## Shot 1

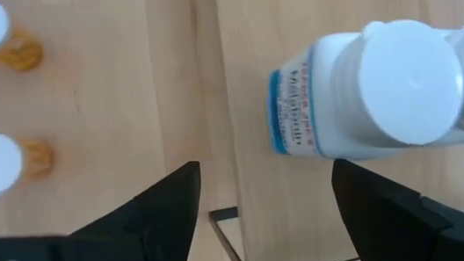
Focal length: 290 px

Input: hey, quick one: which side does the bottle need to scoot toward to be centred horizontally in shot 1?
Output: left
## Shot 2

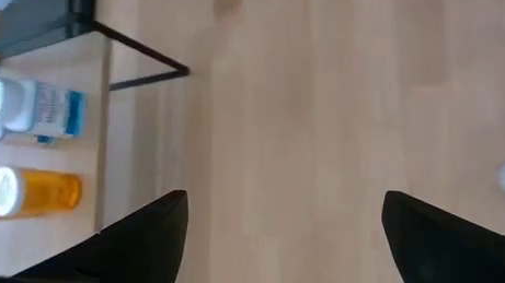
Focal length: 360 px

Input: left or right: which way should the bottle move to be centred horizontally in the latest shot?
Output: right
